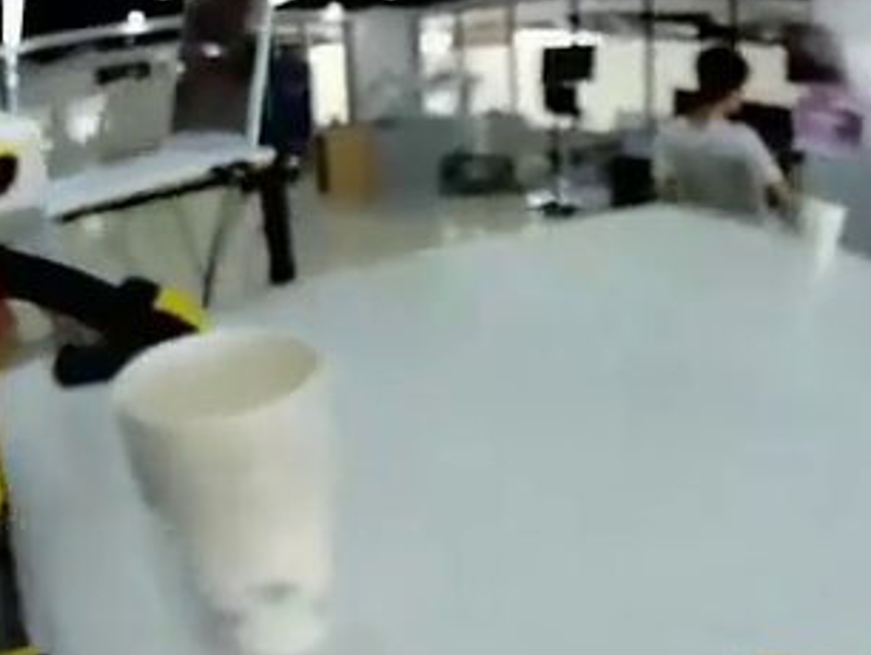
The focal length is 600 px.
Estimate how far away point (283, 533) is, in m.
0.188
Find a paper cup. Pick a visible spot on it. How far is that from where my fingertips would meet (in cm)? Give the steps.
Where the fingertips would meet: pixel (438, 648), depth ≈ 12.8 cm
Paper cup: pixel (237, 474), depth ≈ 17.3 cm
Forward = object depth − fingertip depth = 17.3 − 12.8 = 4.5 cm
Right of the fingertips ≈ -5.5 cm
Down from the fingertips ≈ -3.4 cm
Total distance = √(forward² + right² + down²) = √(4.5² + (-5.5)² + (-3.4)²) = 7.9 cm
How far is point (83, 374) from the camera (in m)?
0.465
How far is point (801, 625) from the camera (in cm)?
20.8
